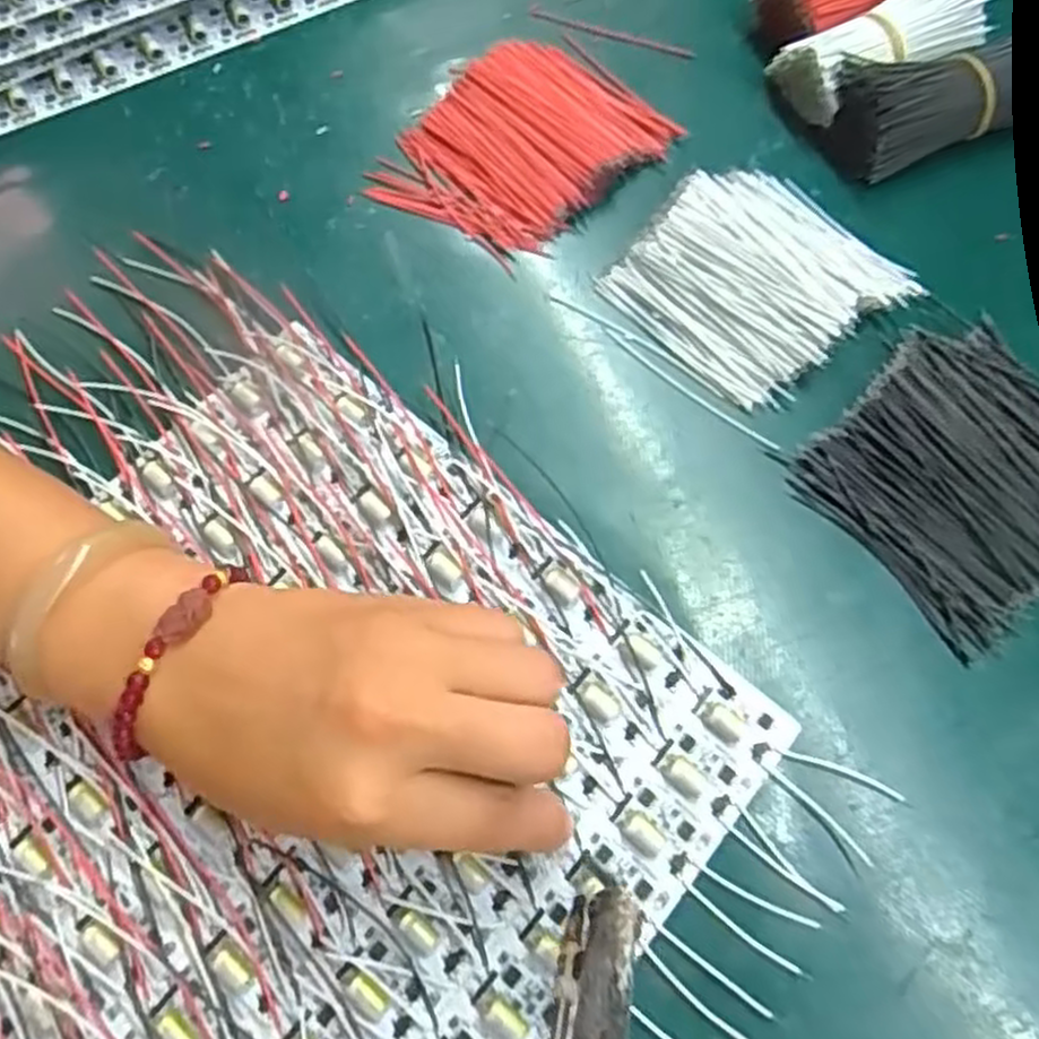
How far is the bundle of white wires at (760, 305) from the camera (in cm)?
35.0
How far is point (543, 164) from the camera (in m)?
0.379
